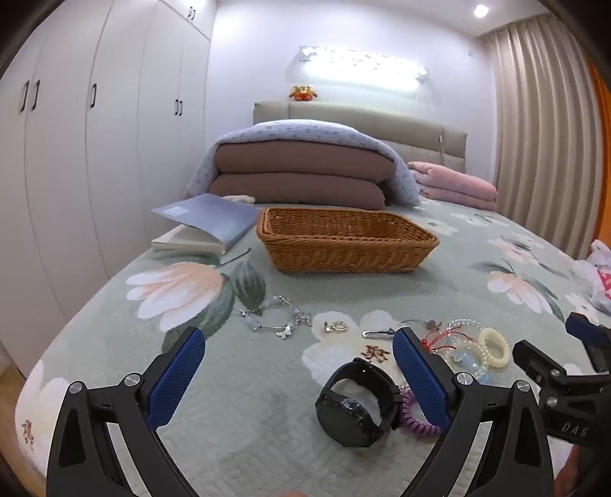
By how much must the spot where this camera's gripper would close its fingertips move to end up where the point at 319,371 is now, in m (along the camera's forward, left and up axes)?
(0.064, -0.016, -0.062)

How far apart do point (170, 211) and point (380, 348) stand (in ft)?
1.43

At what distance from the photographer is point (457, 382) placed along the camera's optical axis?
62 mm

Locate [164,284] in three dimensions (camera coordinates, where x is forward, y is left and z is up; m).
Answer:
(0.303, 0.200, -0.033)

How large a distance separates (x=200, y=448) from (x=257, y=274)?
0.829 feet

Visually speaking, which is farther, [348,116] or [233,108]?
[233,108]

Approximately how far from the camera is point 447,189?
1.22 meters

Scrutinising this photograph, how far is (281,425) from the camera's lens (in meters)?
0.14

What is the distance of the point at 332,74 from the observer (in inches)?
60.91

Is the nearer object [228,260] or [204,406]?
[204,406]

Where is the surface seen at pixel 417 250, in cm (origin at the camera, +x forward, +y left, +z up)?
(32.8, -17.8, 1.7)

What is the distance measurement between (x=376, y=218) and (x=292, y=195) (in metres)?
0.36

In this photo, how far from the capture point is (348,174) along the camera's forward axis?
0.76 metres

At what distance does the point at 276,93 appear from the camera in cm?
165.1

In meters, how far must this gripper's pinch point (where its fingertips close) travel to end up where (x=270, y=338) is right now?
0.11

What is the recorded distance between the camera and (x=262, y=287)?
313 millimetres

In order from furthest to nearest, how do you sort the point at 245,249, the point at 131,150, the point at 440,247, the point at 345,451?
1. the point at 131,150
2. the point at 440,247
3. the point at 245,249
4. the point at 345,451

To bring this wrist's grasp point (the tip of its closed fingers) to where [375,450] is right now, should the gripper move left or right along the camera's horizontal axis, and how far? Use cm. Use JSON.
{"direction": "right", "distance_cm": 5.4}

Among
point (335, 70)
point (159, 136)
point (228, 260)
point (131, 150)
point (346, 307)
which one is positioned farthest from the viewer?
point (335, 70)

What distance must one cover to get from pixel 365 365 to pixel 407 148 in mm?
1966

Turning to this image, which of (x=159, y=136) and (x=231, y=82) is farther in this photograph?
(x=231, y=82)

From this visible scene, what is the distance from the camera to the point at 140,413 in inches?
1.86

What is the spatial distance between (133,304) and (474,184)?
5.660 feet

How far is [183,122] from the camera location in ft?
4.68

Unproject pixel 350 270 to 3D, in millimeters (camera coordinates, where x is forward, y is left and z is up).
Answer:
(352, -75, -14)

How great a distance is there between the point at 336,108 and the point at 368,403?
191.1 cm

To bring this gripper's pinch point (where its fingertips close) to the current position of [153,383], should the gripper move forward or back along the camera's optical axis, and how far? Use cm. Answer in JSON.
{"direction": "back", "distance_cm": 6.7}
